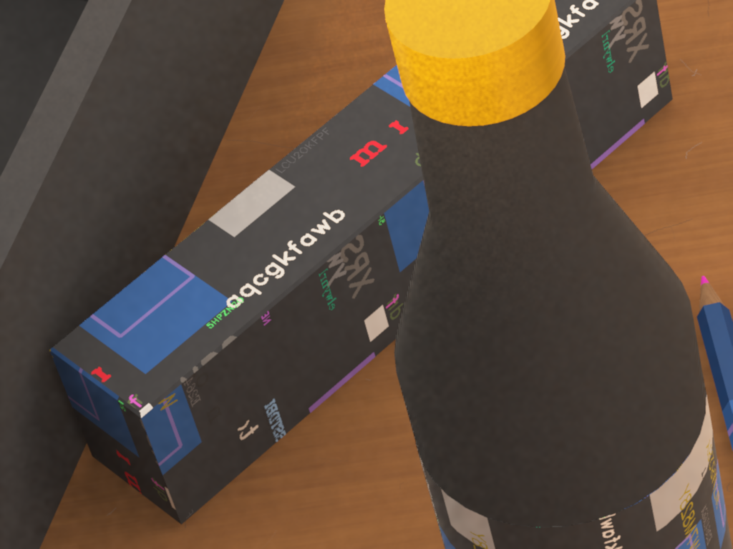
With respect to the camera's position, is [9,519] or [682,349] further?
[9,519]

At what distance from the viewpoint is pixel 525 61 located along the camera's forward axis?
0.551 metres

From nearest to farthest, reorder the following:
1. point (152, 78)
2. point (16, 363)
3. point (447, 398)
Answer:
point (447, 398)
point (16, 363)
point (152, 78)

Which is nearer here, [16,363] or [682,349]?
[682,349]

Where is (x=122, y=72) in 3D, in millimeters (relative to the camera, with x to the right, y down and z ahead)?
(-63, -52, 808)

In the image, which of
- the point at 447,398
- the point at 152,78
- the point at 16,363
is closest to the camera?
the point at 447,398

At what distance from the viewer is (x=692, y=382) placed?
619 mm

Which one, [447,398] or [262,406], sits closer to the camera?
[447,398]

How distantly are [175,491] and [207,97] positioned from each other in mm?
133

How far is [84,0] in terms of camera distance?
3.025ft

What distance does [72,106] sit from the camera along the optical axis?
787mm

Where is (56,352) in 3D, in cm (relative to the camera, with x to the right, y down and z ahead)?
(-7.6, 1.9, 77.5)

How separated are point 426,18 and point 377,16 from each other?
0.346 m

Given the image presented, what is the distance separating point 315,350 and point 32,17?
0.594ft

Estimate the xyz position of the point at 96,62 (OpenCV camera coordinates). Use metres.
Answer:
(-0.068, -0.054, 0.796)

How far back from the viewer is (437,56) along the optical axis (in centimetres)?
54.8

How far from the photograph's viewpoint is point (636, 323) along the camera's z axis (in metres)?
0.600

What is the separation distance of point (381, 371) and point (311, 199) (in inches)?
1.98

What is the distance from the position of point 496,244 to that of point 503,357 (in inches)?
1.00

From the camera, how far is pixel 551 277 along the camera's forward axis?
0.587 meters

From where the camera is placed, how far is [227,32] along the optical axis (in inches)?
34.37

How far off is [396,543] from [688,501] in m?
0.150

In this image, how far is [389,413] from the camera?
0.800 meters
